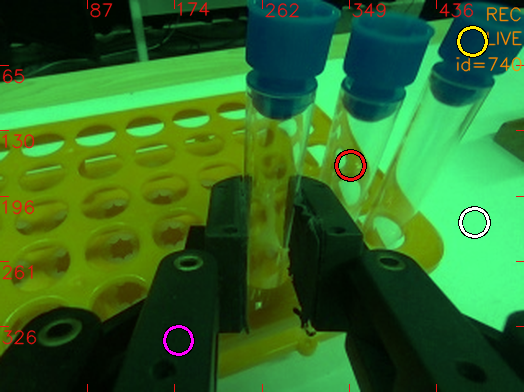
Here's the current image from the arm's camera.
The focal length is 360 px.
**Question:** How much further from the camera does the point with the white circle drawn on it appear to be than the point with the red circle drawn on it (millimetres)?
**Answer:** Around 116 mm

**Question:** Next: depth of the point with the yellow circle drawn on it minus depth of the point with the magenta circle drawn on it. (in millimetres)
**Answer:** Around 29 mm

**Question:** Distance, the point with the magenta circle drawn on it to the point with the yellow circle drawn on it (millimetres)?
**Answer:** Around 85 mm

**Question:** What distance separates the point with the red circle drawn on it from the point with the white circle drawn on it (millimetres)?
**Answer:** Around 151 mm

